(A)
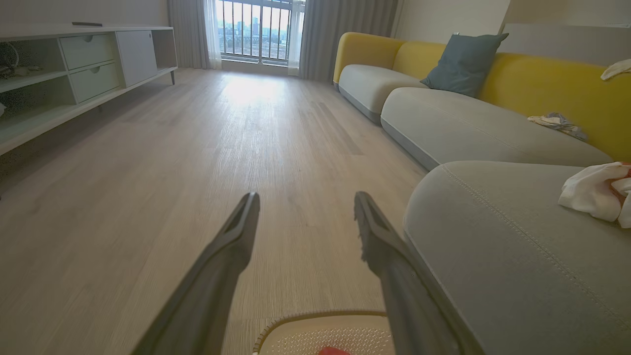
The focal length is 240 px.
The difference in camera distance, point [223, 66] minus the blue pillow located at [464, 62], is 5.6 ft.
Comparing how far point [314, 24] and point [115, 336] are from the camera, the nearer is point [115, 336].
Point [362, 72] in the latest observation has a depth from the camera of 7.2 ft.
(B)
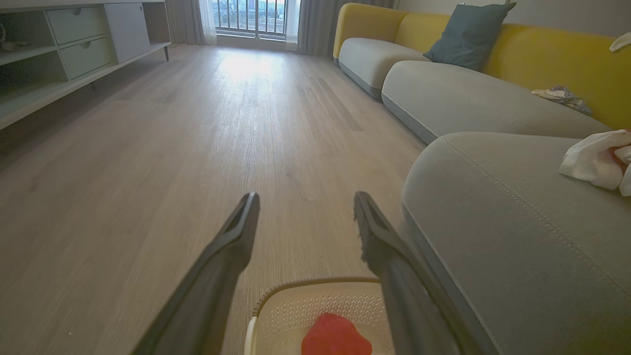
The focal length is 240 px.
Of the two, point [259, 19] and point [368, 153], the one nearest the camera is point [368, 153].
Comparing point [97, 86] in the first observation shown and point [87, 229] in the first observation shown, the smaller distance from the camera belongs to point [87, 229] in the first observation shown.
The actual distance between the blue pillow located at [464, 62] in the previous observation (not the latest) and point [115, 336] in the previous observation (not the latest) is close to 7.0 ft.
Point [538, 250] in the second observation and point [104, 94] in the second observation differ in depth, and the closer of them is point [538, 250] in the second observation.
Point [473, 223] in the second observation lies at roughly 1.6 ft from the camera.
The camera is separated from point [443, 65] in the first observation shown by 5.8 ft.
